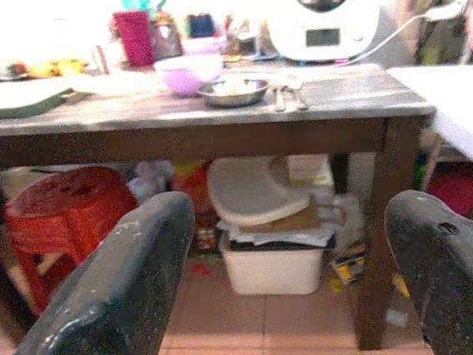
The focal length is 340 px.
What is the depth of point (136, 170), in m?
1.21
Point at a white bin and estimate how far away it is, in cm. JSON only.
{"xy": [271, 242], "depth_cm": 101.2}
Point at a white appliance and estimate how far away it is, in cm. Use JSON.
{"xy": [321, 24], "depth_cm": 88.1}
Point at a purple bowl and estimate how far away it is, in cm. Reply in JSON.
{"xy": [187, 72], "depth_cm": 63.3}
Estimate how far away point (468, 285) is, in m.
0.06
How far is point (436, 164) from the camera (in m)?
1.02
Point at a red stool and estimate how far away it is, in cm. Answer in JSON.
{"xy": [70, 208], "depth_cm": 84.0}
